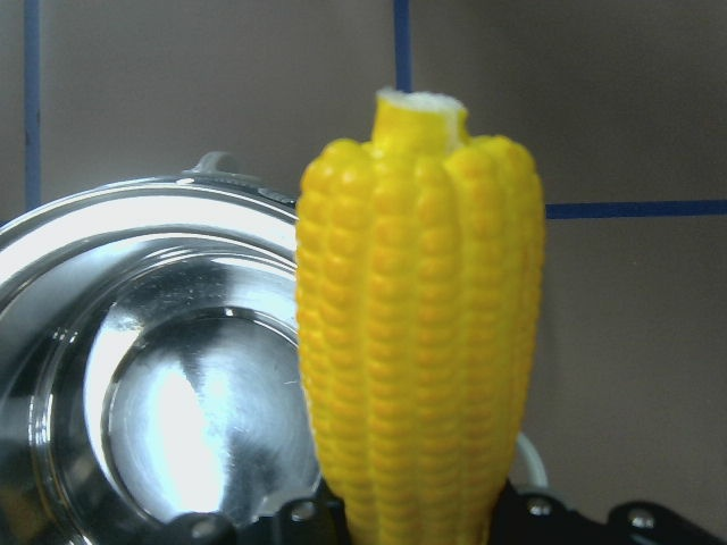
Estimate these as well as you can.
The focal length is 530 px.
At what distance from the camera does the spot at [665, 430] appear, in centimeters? 34.2 centimeters
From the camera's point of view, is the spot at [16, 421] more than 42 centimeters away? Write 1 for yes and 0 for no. 0
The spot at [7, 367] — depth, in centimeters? 24.1 centimeters
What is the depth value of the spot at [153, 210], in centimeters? 20.8 centimeters
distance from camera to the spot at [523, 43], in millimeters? 346 millimeters
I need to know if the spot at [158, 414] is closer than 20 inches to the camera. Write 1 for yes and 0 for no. 1
